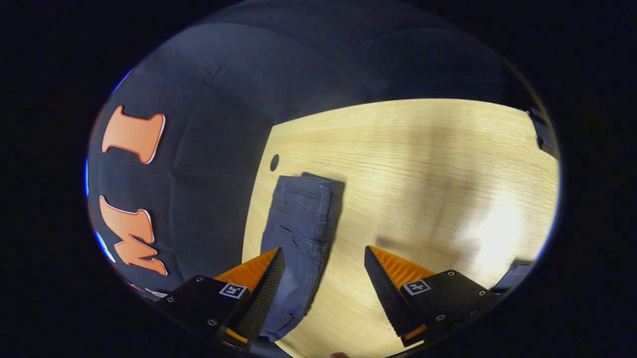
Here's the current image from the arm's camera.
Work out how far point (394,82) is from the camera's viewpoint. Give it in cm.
48 cm
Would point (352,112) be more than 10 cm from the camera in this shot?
yep
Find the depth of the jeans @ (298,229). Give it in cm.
27 cm
